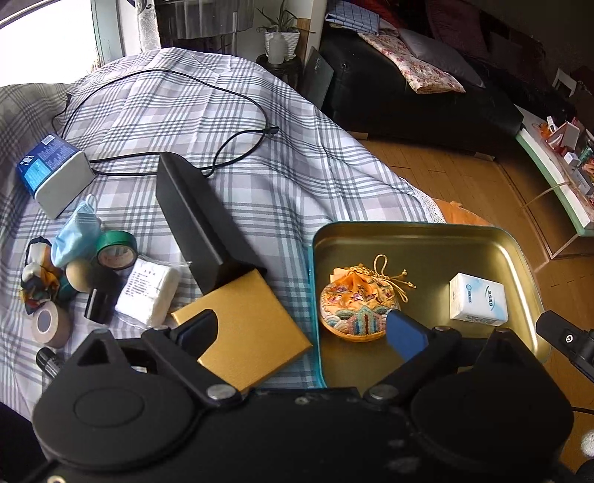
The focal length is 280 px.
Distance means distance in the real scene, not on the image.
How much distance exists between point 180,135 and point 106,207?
16.2cm

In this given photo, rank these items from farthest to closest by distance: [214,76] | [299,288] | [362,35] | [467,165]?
[467,165] > [362,35] > [214,76] > [299,288]

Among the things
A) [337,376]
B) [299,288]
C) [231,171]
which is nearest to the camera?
[337,376]

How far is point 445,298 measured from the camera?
0.298 meters

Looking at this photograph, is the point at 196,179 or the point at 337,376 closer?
the point at 337,376

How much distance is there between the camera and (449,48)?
0.959 meters

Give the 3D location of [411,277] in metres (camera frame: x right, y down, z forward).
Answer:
(0.127, 0.037, 0.311)

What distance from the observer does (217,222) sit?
0.246m

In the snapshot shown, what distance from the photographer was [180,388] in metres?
0.058

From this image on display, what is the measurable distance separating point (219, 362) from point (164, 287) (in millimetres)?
86

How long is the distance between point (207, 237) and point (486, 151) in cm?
145.2

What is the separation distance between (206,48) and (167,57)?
1.680ft

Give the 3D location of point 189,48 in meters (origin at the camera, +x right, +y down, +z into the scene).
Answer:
(-0.396, -0.679, 0.719)

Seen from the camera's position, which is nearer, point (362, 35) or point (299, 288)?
point (299, 288)

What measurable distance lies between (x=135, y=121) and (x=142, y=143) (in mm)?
82

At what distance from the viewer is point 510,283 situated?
31.0 centimetres

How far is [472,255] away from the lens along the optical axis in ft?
1.096

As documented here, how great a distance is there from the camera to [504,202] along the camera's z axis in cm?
103.4

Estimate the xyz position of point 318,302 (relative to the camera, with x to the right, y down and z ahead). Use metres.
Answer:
(0.014, 0.056, 0.272)

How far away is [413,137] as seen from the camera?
1063mm

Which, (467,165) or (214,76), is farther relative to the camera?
(467,165)

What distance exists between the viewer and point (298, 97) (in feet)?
1.780

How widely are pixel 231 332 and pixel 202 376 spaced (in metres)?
0.149
